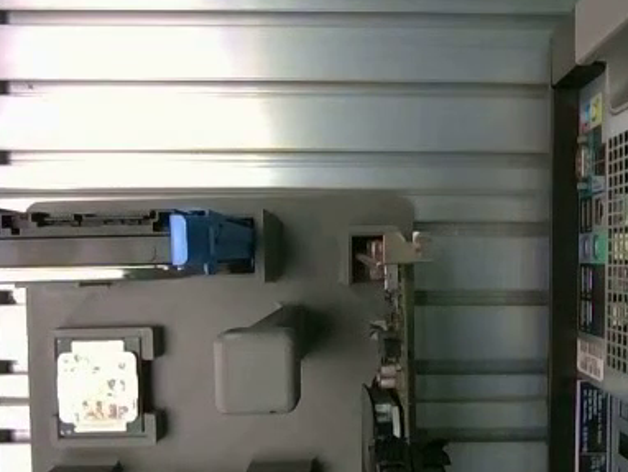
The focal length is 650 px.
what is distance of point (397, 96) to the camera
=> 369 mm
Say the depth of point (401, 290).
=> 285 mm
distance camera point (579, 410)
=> 341 mm
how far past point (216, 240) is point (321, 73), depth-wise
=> 128 mm
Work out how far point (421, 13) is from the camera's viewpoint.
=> 369 mm
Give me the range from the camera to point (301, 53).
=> 374 mm
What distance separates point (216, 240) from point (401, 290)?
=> 88 mm
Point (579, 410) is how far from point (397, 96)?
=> 203 mm
